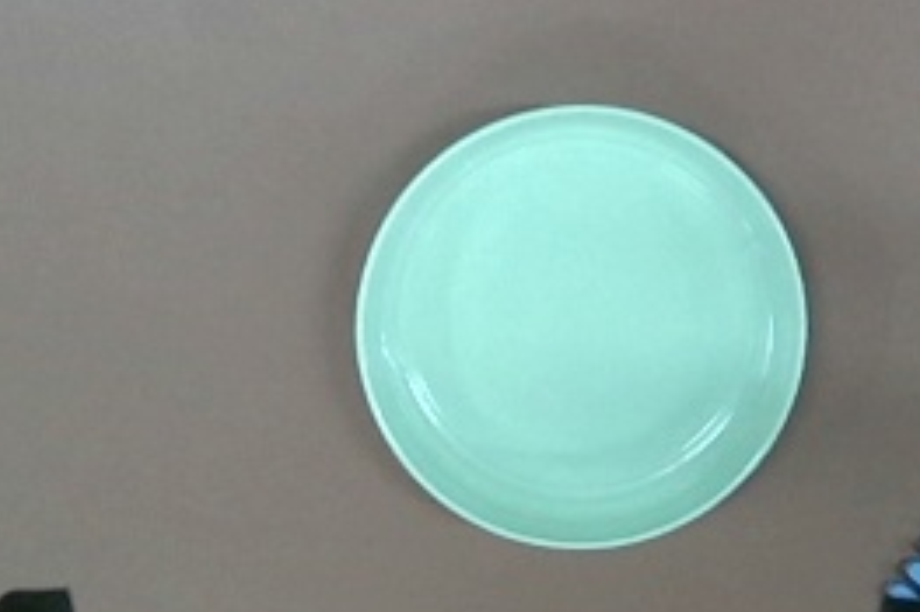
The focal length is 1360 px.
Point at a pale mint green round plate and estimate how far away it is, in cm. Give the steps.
Pixel: (578, 326)
Opposite edges: (355, 326), (809, 326)
Apparent size = 809 - 355 = 454 px
True size ~ 20.2 cm
Distance = focal length * true size / apparent size = 1360 * 20.2 / 454 = 60.5 cm
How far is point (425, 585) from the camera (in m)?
0.64
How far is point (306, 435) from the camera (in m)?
0.63
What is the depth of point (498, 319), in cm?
62.2
